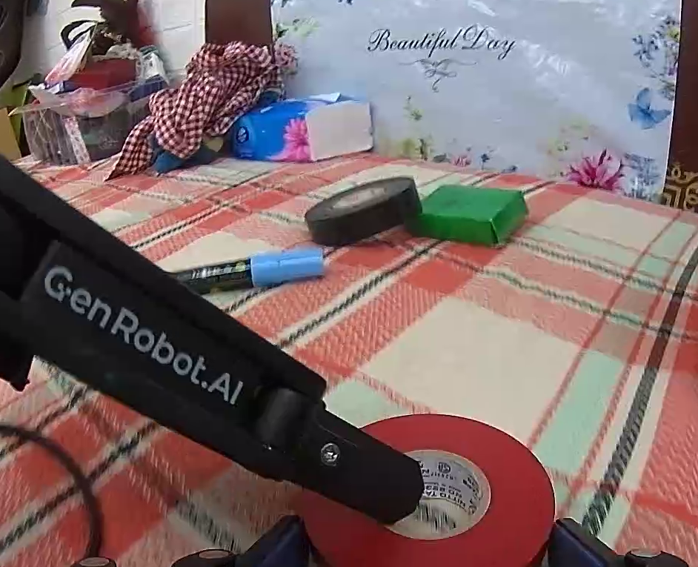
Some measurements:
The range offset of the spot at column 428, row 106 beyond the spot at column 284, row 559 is 17.5 inches.
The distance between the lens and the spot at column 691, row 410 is 7.3 inches.
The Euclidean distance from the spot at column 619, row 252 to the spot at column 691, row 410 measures 6.3 inches.
